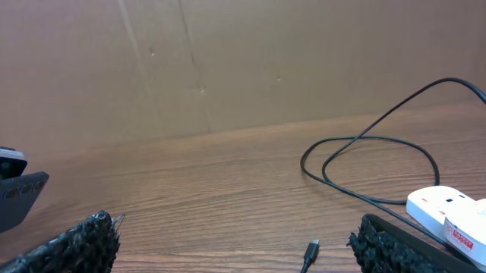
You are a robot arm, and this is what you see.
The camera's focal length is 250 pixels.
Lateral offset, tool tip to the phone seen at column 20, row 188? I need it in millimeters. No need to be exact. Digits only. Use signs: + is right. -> -239
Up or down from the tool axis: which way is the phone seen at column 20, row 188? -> down
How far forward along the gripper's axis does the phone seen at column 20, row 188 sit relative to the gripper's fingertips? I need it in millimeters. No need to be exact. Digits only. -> 143
